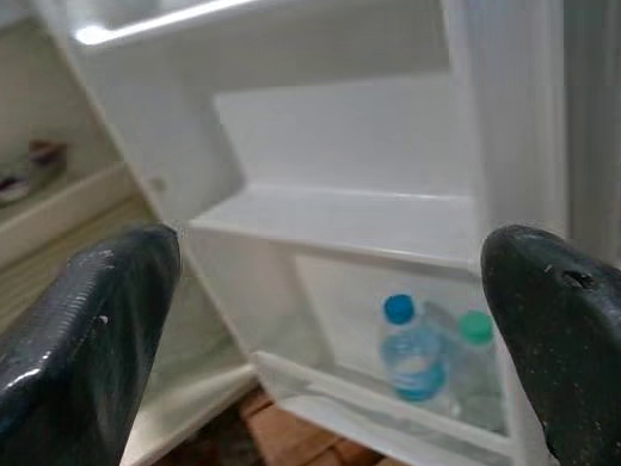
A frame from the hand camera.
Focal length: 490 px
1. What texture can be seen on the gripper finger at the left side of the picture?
Fine ridges on shiny black
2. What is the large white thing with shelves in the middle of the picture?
An open fridge door
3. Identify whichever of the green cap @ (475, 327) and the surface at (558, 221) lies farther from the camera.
the green cap @ (475, 327)
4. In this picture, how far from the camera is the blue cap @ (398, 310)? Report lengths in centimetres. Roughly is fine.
~48 centimetres
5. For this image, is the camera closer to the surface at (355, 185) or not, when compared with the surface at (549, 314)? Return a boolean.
false
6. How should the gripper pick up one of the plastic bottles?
Grip it gently around the body and lift it straight up clear of the shelf's front rail.
